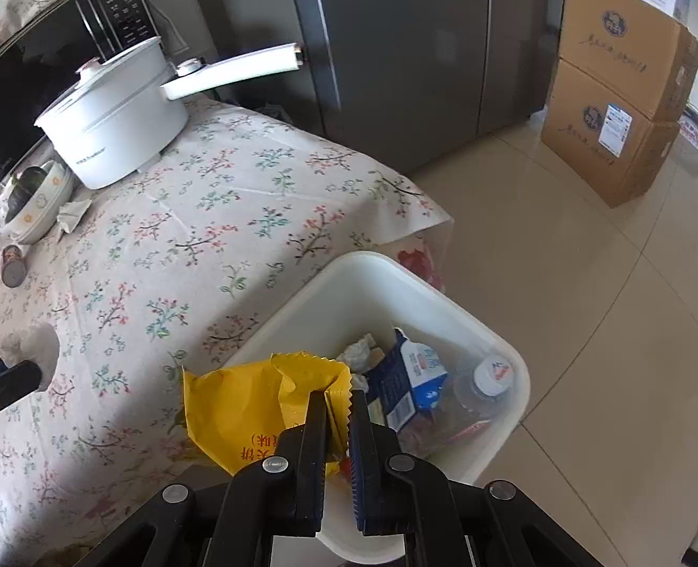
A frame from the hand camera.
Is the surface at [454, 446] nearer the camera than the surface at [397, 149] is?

Yes

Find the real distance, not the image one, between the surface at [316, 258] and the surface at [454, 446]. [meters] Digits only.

0.223

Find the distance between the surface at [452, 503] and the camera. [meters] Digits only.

0.058

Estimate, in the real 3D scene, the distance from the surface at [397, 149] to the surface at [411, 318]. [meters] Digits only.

0.424

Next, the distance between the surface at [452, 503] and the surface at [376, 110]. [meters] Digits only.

0.588

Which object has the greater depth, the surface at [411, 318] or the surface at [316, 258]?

surface at [411, 318]

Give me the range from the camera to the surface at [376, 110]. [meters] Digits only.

0.522

